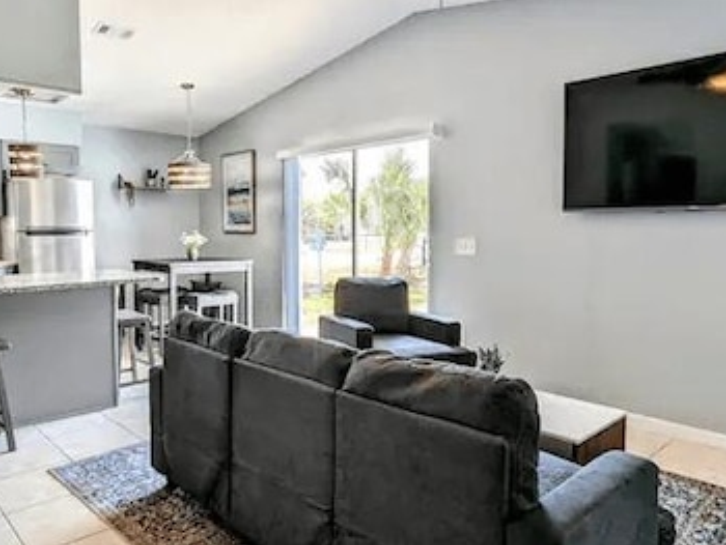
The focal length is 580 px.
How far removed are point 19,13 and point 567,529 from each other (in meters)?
3.89

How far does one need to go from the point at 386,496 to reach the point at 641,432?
2.71 meters

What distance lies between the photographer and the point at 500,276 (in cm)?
452

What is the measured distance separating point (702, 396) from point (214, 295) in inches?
161

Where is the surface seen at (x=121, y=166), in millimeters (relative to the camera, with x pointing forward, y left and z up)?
(6842, 3036, 1326)

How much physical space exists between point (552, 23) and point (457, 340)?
2.30 metres

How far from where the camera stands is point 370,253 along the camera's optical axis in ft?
18.7

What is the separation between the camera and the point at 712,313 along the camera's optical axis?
361cm

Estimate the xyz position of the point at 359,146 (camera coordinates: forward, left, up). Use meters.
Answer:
(5.42, 0.06, 1.20)

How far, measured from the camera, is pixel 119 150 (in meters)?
6.82

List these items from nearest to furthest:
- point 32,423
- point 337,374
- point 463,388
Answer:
point 463,388 → point 337,374 → point 32,423

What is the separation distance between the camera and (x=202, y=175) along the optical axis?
16.3ft

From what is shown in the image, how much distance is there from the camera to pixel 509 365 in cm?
451

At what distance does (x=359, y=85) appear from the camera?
212 inches

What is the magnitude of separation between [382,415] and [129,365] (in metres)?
4.12

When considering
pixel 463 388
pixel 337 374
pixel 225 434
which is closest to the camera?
pixel 463 388

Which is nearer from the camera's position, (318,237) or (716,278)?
(716,278)

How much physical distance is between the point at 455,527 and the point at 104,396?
3.10 m

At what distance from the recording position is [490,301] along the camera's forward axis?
4586mm

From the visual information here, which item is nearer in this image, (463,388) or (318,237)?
(463,388)

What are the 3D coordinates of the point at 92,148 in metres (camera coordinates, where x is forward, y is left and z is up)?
(6.60, 3.30, 1.51)

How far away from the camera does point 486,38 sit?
4428 millimetres

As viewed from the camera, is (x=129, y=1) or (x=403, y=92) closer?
(x=129, y=1)
